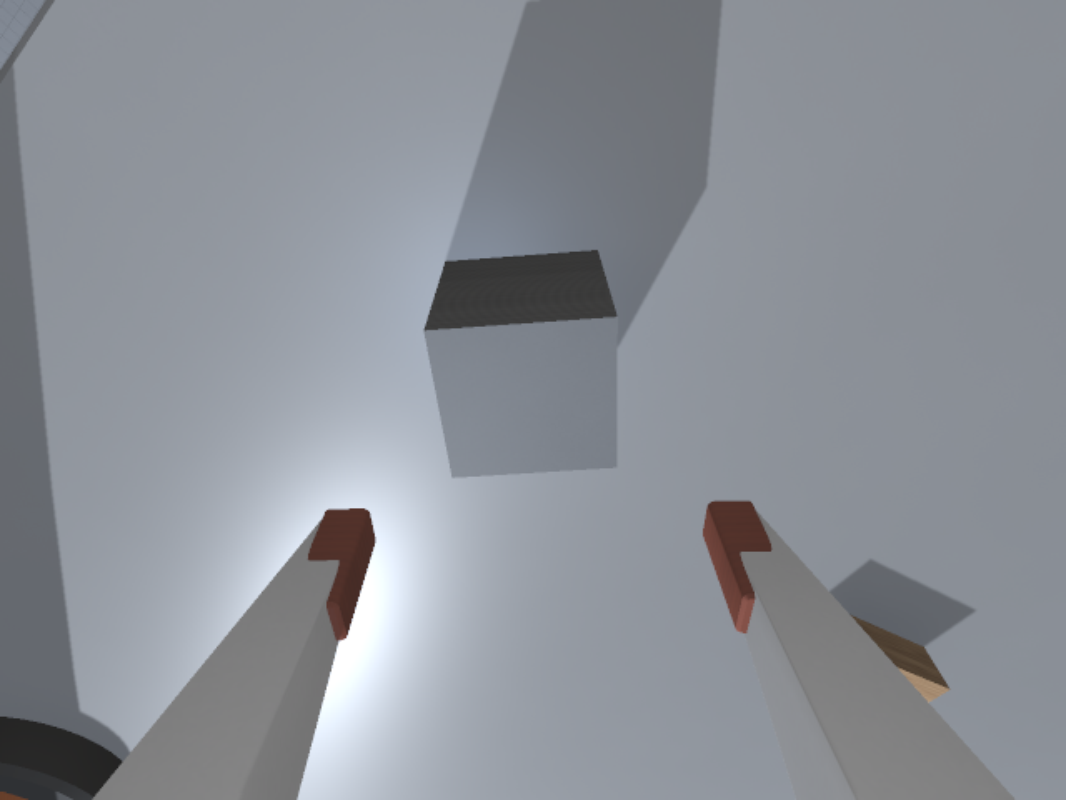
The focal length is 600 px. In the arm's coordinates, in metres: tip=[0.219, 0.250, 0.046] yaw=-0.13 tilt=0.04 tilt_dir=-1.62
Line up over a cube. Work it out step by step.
Cube: pixel (525, 364)
Spot straight below the gripper: (535, 395)
Error right in the picture: about -0.002 m
Error up in the picture: about 0.007 m
Picture right, in the arm's axes = (cos(yaw), sin(yaw)) = (cos(-0.13), sin(-0.13)) = (0.992, -0.130)
Picture up, in the arm's axes = (-sin(yaw), cos(yaw)) = (0.130, 0.992)
Move = error right * picture right + error up * picture up = -0.002 * (0.992, -0.130) + 0.007 * (0.130, 0.992) = (-0.001, 0.007) m
New position = tip + move = (0.219, 0.250) + (-0.001, 0.007) = (0.218, 0.257) m
Distance to move = sqrt((-0.001)^2 + 0.007^2) = 0.007 m
Lined up before moving (within 0.02 m)? 0.007 < 0.02, so yes
